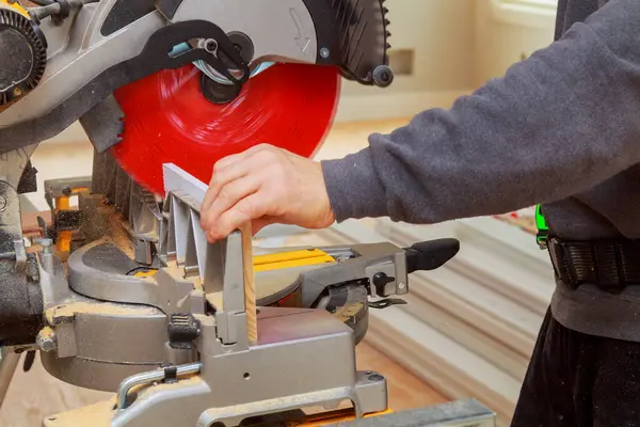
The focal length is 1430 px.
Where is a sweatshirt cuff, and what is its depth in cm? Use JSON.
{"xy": [354, 187], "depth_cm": 159.6}
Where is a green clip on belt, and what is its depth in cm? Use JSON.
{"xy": [541, 227], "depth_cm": 209.2}
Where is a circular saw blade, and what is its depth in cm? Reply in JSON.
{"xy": [221, 127], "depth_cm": 197.7}
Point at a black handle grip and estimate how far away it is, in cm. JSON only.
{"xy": [430, 254], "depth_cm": 200.9}
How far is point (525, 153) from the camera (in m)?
1.552
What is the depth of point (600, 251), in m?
1.944
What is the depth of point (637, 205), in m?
1.847
